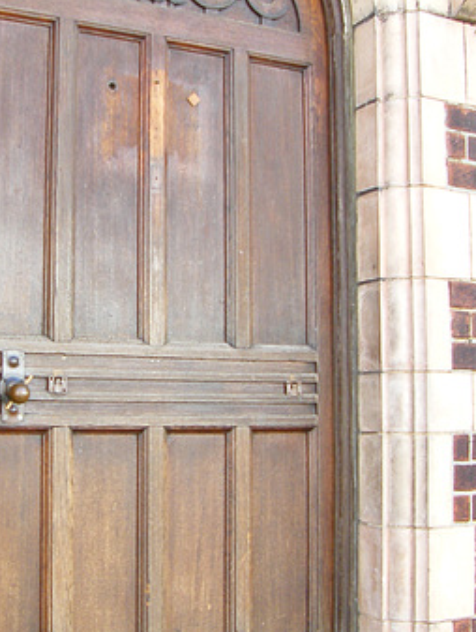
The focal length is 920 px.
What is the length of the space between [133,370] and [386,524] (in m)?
1.03

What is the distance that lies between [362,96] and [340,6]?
0.37 meters

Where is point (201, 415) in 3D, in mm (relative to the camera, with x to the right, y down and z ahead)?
(-126, 340, 3133)

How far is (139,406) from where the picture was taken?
3032 mm

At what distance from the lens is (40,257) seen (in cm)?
293

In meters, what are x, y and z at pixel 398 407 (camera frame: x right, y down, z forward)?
(0.55, 0.32, 3.23)

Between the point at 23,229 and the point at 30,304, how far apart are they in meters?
0.24

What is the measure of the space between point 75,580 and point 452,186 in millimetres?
1886

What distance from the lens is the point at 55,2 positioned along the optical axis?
9.91ft

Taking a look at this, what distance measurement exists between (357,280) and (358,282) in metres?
0.01

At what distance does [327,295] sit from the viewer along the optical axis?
3.43 m

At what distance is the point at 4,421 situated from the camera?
280 cm

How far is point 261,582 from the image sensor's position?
127 inches

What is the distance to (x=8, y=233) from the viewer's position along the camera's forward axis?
2.88 m

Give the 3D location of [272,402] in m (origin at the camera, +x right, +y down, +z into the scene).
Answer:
(0.12, 0.31, 3.27)

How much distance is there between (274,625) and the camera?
3235 millimetres

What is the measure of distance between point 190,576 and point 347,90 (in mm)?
1843

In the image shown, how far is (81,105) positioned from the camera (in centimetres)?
305
